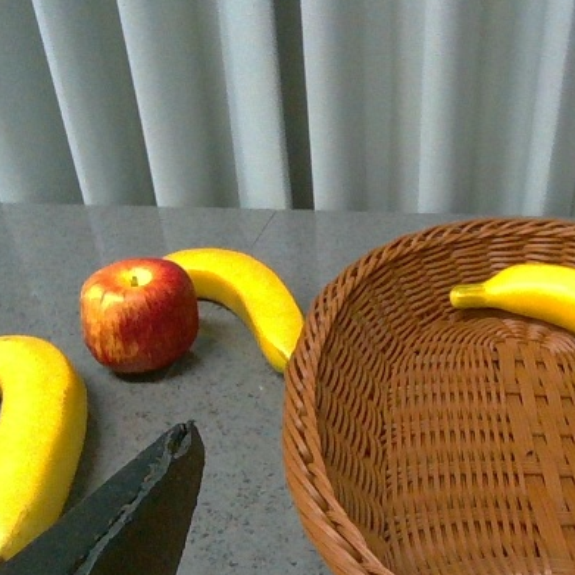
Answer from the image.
Would a robot be mistaken if it reported that the apple @ (140, 316) appears right of the banana @ (231, 280) in the camera image? Answer: yes
Two claims: the banana @ (231, 280) is to the left of the apple @ (140, 316), or the banana @ (231, 280) is to the right of the apple @ (140, 316), from the camera's view. Which direction appears in the false claim: left or right? Answer: left
Pushing the basket @ (472, 512) from its left side in the image, would it travel toward the edge or the middle of the photo? Answer: the edge
